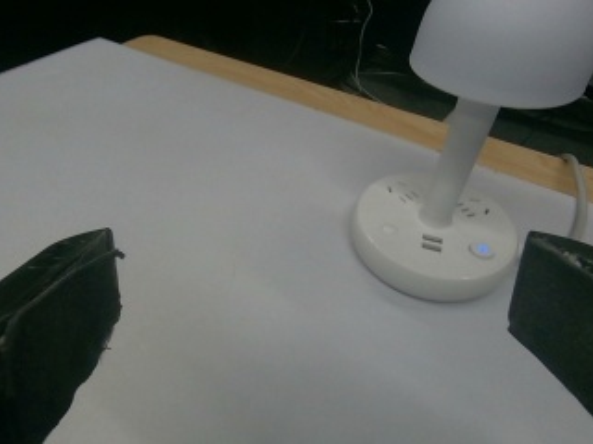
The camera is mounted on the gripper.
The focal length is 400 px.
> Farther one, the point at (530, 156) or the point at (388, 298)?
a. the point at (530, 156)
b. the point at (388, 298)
a
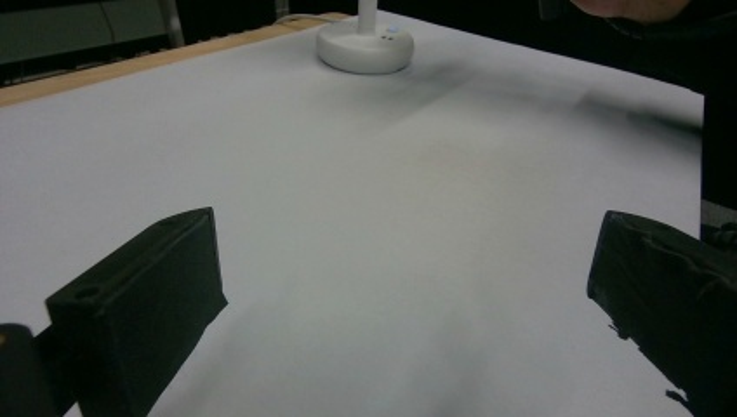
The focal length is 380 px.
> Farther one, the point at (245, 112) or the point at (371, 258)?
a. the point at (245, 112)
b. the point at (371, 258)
a
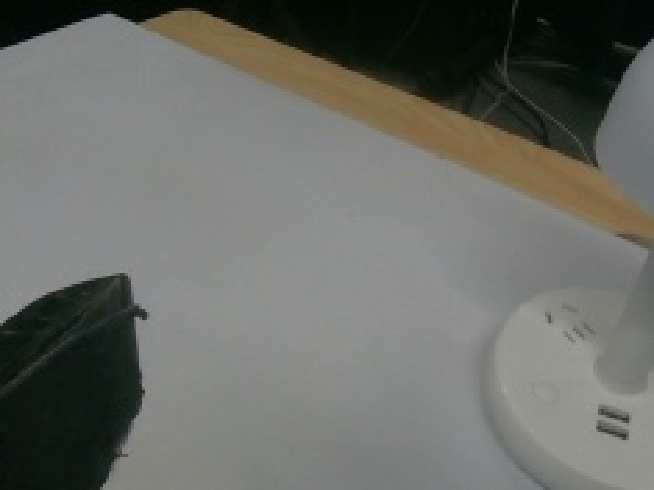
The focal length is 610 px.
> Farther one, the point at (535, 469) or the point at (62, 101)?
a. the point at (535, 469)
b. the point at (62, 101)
b
